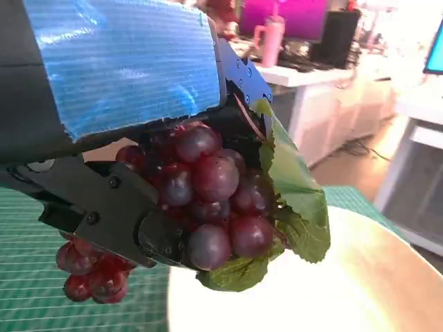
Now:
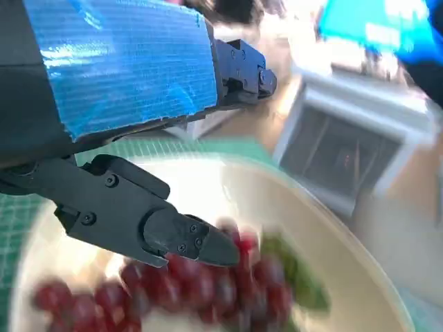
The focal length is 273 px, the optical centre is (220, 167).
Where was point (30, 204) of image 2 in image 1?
hidden
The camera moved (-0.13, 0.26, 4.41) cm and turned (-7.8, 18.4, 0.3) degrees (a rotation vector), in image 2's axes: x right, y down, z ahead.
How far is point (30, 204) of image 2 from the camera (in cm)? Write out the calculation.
In image 1: hidden, so can't triangulate
Depth by eye ~ 26.2 cm
